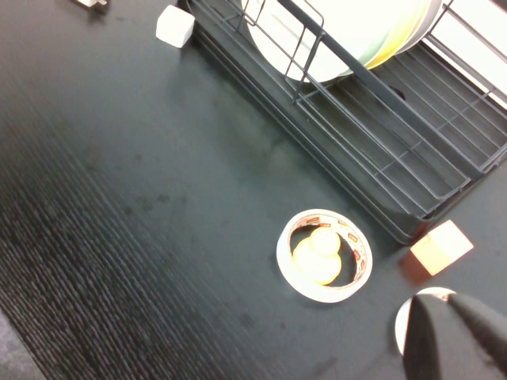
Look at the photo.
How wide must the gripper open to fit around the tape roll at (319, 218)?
9.1 cm
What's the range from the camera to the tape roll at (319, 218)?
48.7 cm
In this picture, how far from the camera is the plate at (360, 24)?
55.2 cm
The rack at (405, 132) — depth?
60.3 cm
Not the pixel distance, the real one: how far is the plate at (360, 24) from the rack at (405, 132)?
14.5 cm
